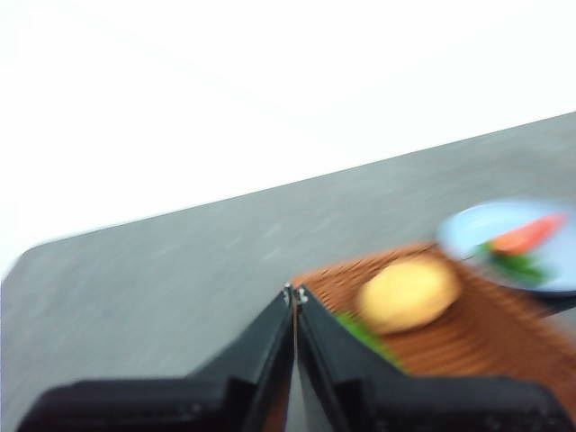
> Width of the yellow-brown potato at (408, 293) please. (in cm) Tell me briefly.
It measures about 6.4 centimetres.
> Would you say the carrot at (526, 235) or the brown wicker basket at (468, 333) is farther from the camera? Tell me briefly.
The carrot is deeper.
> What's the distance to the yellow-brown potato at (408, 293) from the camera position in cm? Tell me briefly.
It's 37.9 centimetres away.
